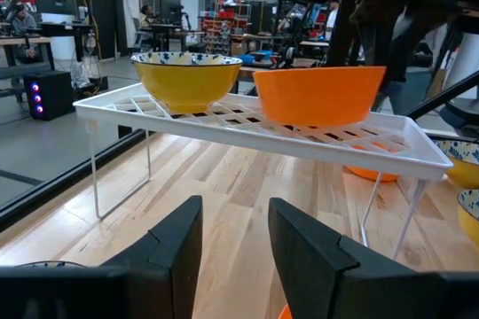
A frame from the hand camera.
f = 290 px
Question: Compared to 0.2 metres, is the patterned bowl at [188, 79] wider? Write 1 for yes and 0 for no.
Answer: 0

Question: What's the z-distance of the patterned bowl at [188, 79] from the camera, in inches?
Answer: 10.9 inches

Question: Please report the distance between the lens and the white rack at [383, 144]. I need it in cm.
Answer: 26.7 centimetres

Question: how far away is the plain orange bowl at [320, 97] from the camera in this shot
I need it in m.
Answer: 0.237 metres

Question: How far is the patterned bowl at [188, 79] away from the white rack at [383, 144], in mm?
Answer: 194 millimetres

